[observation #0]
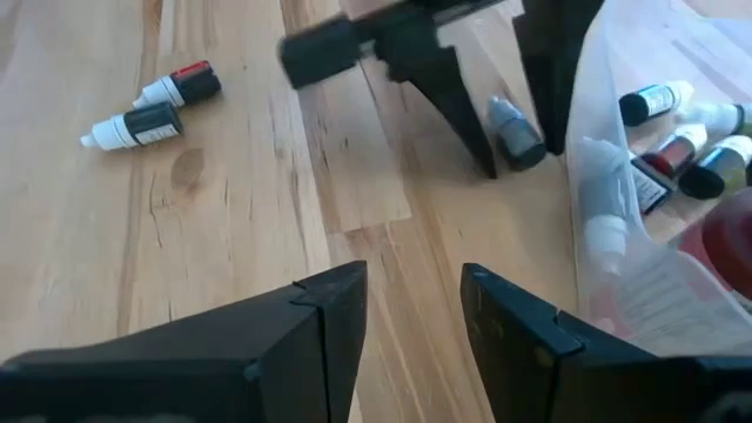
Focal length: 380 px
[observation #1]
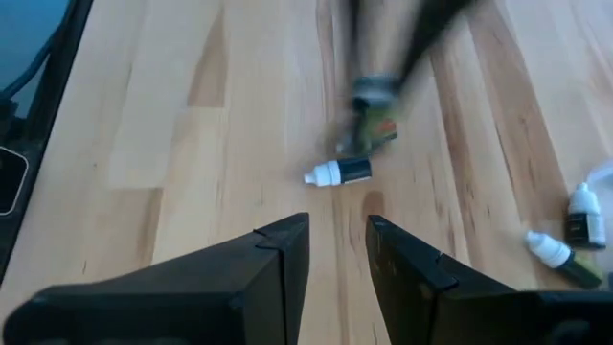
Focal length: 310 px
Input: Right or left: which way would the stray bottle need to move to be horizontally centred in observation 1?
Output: left
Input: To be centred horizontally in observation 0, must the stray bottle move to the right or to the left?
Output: left
